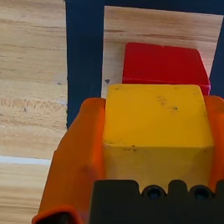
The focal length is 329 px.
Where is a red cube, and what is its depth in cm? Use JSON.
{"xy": [163, 64], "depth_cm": 16.0}
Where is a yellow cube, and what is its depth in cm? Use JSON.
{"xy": [158, 127], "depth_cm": 12.6}
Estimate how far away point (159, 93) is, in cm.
13.9
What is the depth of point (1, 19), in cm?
17.3
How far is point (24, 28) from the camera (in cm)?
17.5
